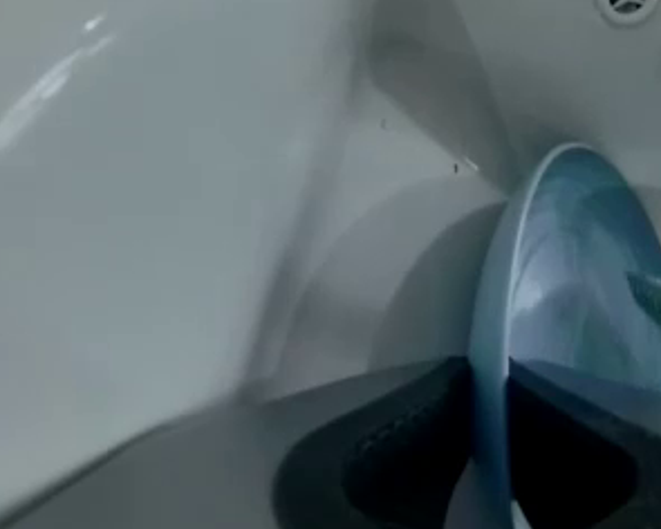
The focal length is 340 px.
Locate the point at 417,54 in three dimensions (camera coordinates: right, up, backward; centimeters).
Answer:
(3.3, 9.3, -13.0)

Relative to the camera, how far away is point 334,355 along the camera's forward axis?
137 millimetres

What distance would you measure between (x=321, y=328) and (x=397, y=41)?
12.4 cm

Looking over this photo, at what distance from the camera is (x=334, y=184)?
139mm

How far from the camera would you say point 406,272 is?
0.498ft

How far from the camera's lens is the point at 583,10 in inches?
3.37

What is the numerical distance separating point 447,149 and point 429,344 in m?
0.098

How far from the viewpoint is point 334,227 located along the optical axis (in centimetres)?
14.0

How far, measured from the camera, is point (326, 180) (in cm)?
13.6

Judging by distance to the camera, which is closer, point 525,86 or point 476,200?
point 525,86

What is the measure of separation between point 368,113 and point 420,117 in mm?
27

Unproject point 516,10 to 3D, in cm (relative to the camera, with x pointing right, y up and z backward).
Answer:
(6.8, 10.5, -9.9)

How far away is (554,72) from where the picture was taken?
116 mm

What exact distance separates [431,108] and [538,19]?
6.7 cm

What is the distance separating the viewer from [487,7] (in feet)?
0.337

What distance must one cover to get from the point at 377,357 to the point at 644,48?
18.6cm

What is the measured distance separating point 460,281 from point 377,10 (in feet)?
0.430

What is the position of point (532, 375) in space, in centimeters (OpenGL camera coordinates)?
(5.5, -3.5, -8.6)

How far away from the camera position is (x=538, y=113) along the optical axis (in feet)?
0.453
